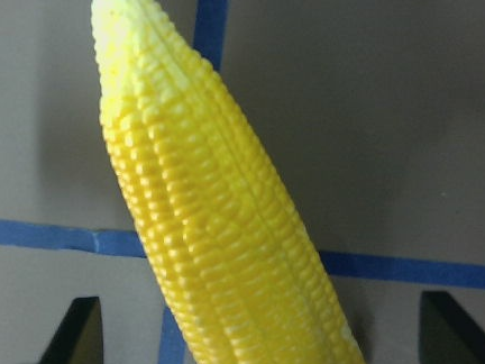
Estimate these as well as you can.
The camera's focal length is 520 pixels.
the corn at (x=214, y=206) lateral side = Left.
